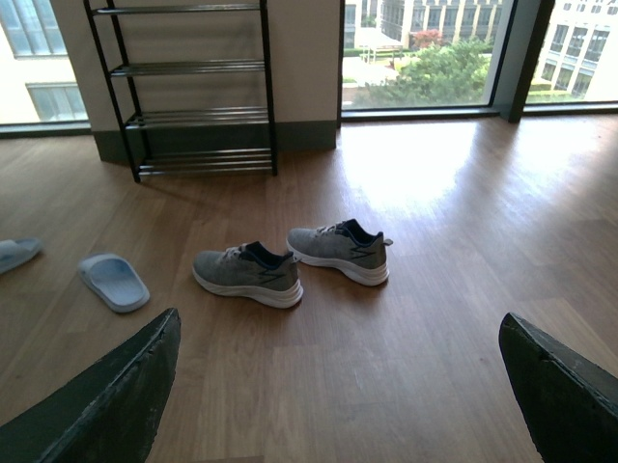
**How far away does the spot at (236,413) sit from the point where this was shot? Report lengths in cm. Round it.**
Approximately 60 centimeters.

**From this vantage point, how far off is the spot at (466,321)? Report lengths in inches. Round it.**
Approximately 30 inches.

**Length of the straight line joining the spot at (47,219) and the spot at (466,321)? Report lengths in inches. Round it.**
Approximately 45 inches.

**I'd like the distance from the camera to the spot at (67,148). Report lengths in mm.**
Approximately 1560 millimeters.

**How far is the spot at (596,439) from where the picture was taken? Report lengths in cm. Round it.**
Approximately 7 centimeters.

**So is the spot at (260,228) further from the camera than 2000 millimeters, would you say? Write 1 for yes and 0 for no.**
0

